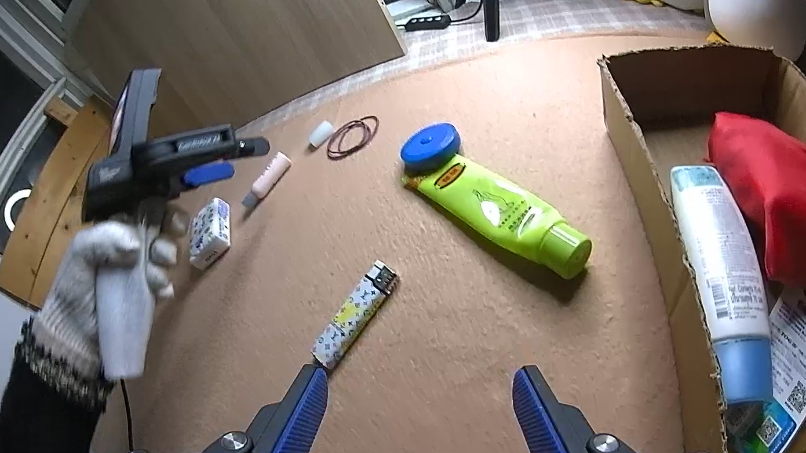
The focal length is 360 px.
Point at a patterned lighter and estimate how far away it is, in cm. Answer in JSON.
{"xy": [356, 314], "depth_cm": 24.2}
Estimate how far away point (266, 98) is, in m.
0.461
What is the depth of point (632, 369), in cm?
16.5
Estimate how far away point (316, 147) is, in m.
0.369
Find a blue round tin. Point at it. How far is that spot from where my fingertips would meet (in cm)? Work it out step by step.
Where the fingertips would meet: at (421, 377), depth ≈ 12.9 cm
Blue round tin: at (431, 148), depth ≈ 26.5 cm
Forward = object depth - fingertip depth = 26.5 - 12.9 = 13.6 cm
Right of the fingertips ≈ 0.9 cm
Down from the fingertips ≈ -13.8 cm
Total distance = √(forward² + right² + down²) = √(13.6² + 0.9² + (-13.8)²) = 19.4 cm
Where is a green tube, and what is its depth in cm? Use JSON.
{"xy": [498, 216], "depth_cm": 22.1}
